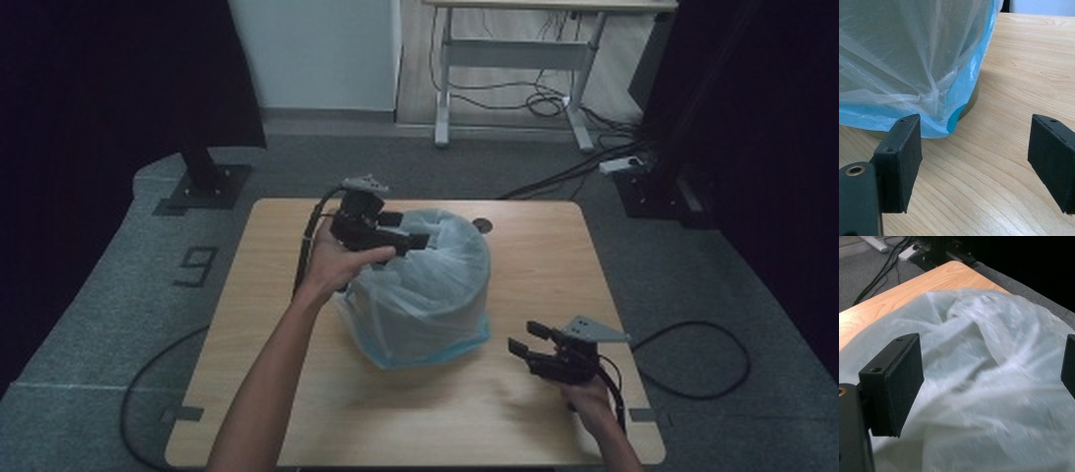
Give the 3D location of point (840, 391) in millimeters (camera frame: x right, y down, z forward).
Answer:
(-39, 13, 76)

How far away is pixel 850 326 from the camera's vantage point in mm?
417

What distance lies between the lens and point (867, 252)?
1638 mm

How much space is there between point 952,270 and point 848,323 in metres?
0.294

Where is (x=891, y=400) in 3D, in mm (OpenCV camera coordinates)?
(-23, 16, 77)

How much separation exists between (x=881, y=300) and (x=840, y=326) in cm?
10.1

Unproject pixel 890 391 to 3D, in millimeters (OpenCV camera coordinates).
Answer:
(-23, 13, 77)

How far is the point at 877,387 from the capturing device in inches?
2.96

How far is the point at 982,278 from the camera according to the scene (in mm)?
570

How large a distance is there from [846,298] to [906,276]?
41.8 centimetres

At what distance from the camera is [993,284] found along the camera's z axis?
1.840ft

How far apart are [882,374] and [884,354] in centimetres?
1.7

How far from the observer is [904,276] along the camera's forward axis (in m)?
1.528

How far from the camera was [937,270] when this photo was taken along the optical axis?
56.3cm

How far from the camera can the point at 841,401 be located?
0.070m

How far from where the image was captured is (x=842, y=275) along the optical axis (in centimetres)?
144.5

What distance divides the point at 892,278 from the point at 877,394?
157.0 cm
